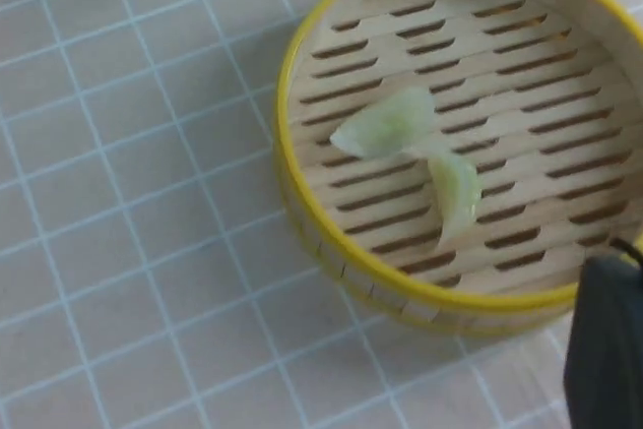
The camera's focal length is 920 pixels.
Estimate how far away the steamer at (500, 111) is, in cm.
52.3
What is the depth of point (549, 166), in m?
0.525
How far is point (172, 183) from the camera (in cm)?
54.7
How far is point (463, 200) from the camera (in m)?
0.515
